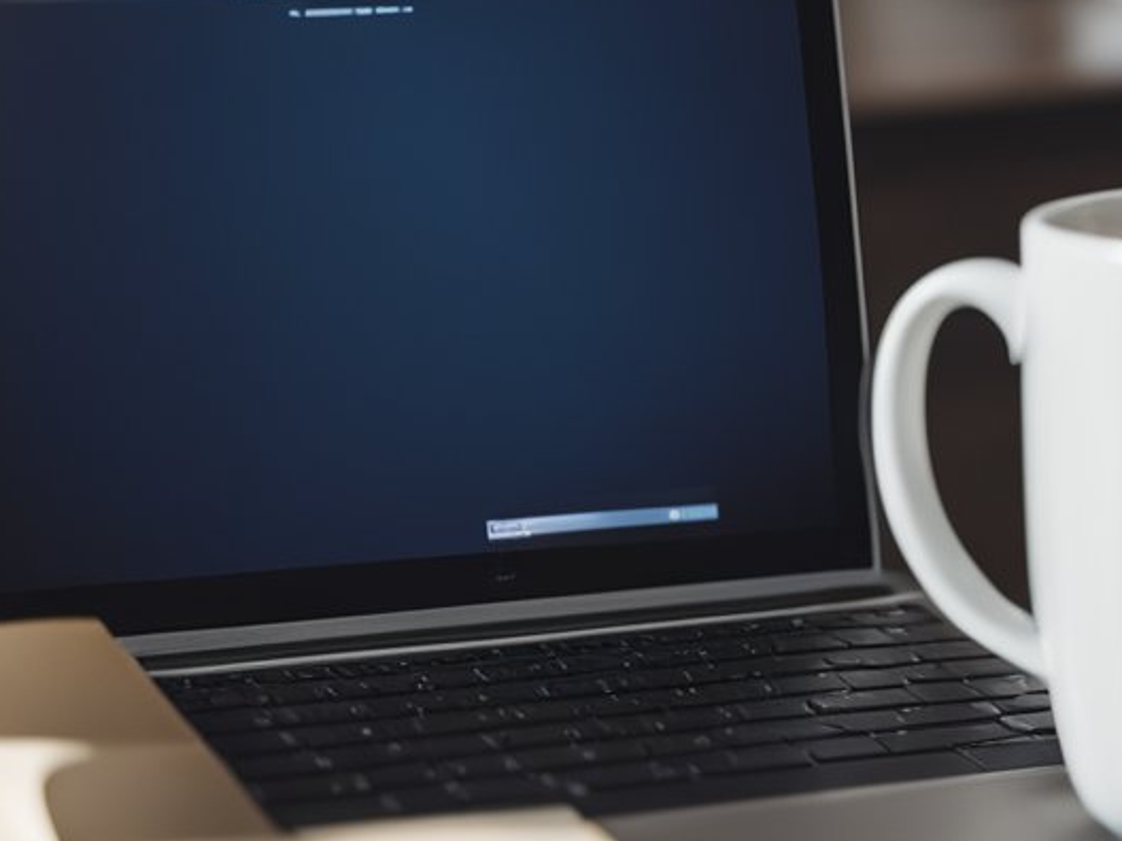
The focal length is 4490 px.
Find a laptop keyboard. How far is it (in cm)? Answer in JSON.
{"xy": [625, 721], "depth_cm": 96.3}
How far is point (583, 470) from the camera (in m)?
1.042
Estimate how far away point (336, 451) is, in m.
1.021
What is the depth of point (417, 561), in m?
1.026
